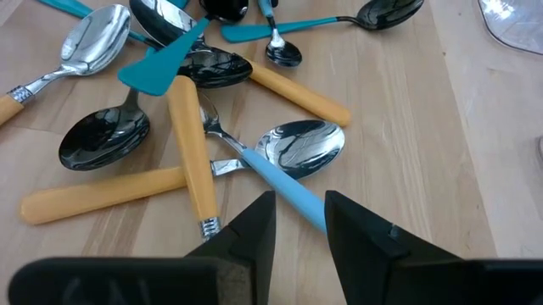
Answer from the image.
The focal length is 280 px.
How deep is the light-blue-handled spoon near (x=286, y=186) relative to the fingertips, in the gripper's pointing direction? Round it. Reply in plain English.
Moving straight along its axis, the tool tip reaches the level of the light-blue-handled spoon near (x=286, y=186) after 5 centimeters.
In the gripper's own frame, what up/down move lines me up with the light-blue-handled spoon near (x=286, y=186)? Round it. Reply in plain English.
For the arm to point straight at the light-blue-handled spoon near (x=286, y=186), its up/down shift in the tool frame is 2 centimeters down.
